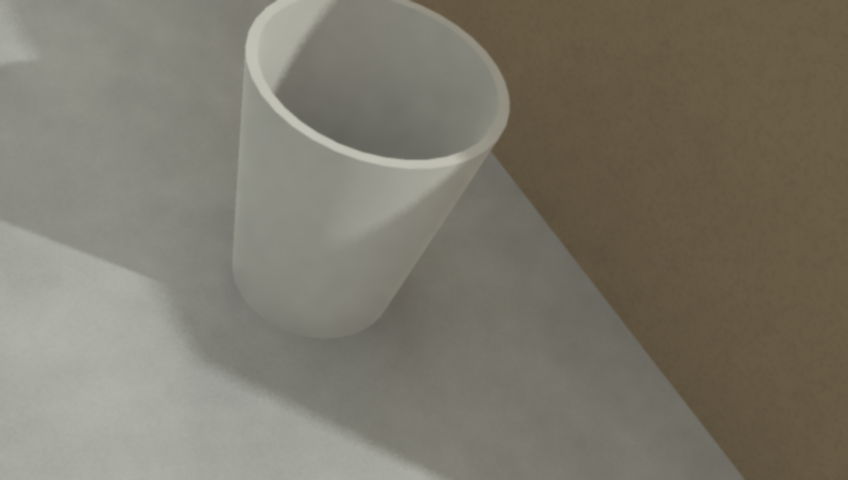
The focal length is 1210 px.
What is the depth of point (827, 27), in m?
0.31
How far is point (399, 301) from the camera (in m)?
0.38
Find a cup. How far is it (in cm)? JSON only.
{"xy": [334, 198], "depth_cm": 30.4}
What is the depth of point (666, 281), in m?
0.38
